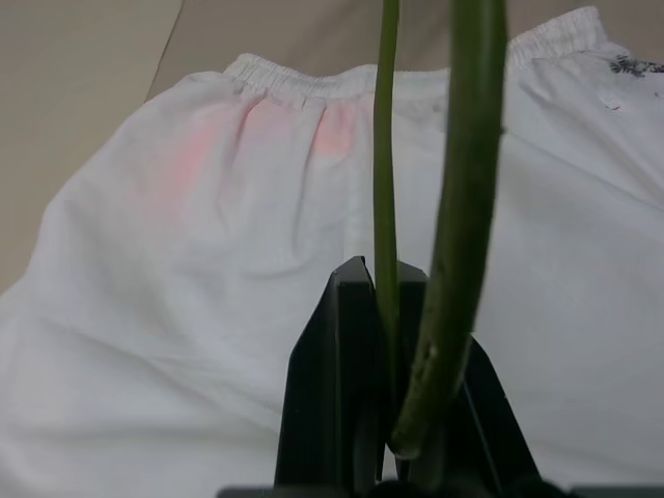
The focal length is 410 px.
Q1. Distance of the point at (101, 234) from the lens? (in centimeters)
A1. 24.3 cm

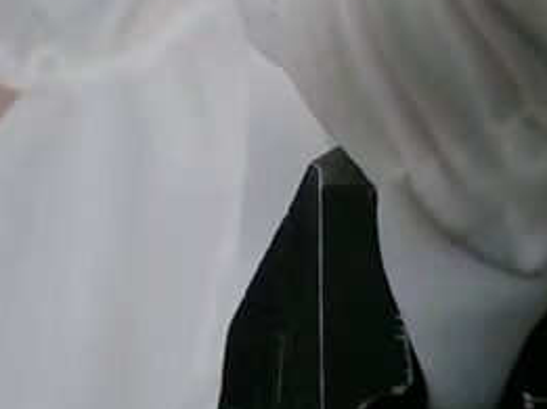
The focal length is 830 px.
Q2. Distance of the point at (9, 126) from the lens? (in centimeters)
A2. 26.1 cm

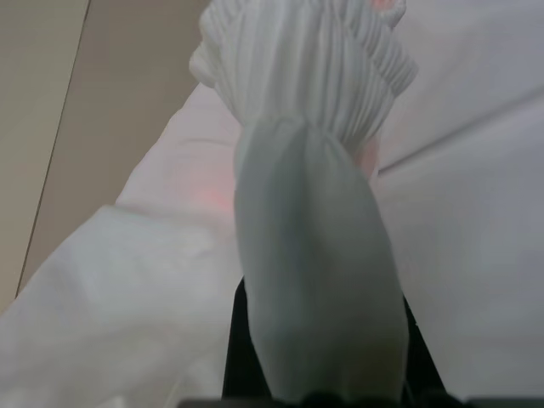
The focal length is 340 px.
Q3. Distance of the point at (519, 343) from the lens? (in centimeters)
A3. 11.3 cm

